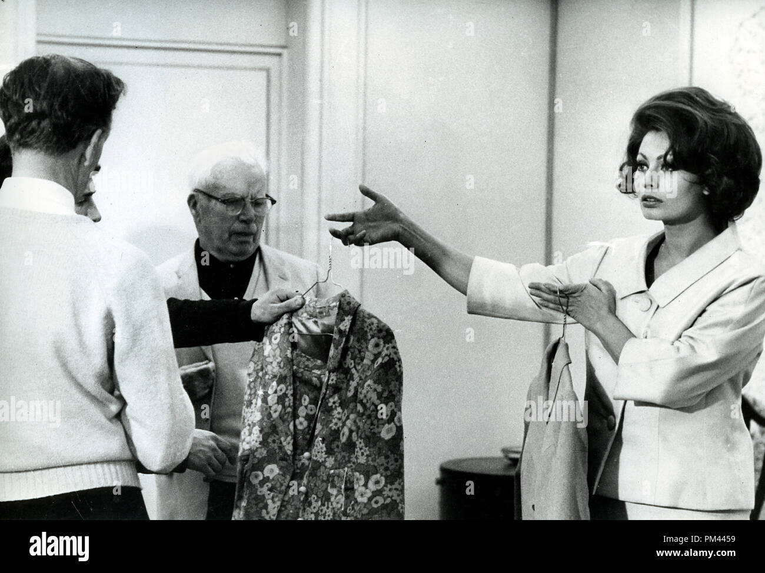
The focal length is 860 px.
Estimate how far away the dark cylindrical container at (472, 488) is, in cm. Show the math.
Edge pixels: (436, 484), (515, 484)
Physical size ≈ 24.1 cm
Size in pixels = 515 - 436 = 79 px
Depth = focal length · physical size / size in pixels = 860 · 24.1 / 79 = 262.4 cm
